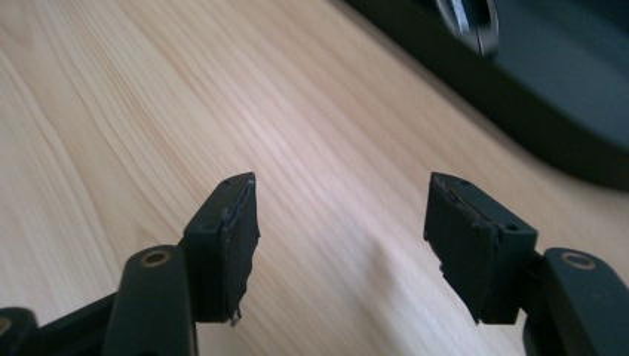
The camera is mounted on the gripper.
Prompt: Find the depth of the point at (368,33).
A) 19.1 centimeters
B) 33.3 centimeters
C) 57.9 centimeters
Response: A

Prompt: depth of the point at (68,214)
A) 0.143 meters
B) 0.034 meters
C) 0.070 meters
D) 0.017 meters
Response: A

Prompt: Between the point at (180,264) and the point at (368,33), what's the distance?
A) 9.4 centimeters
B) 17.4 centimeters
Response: B

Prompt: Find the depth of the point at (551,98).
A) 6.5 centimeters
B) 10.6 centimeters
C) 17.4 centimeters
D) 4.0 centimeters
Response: C

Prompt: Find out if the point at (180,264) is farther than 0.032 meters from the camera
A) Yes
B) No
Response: A

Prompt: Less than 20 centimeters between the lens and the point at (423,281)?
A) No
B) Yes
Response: B

